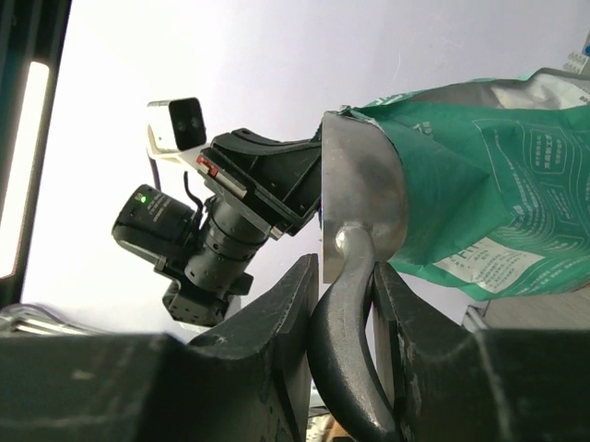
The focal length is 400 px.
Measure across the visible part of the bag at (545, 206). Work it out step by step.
True span ≈ 18.2 cm
Opposite edges: (539, 71), (550, 293)
Apparent span = √((550 − 539)² + (293 − 71)²) = 222 px
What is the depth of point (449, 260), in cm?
30.0
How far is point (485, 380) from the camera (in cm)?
3.7
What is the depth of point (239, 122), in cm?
78.8
